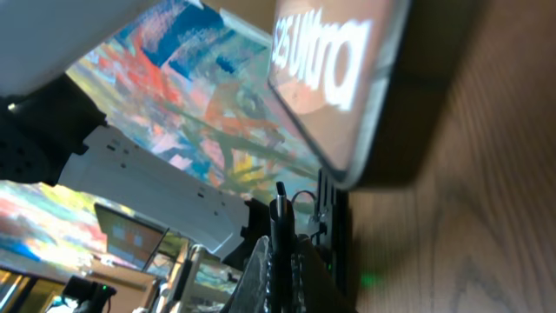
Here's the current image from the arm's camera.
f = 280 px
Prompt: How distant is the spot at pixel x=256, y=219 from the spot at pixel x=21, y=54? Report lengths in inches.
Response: The distance is about 10.3 inches.

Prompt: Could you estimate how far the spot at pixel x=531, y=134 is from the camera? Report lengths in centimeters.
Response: Depth: 24.6 centimeters.

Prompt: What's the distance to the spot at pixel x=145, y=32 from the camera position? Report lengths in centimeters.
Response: It's about 82.4 centimeters away.

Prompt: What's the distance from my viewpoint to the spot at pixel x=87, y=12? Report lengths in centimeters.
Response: It's roughly 19.4 centimeters from the lens.

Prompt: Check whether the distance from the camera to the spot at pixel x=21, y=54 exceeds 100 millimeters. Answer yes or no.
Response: Yes

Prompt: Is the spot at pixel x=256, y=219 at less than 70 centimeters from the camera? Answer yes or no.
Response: Yes

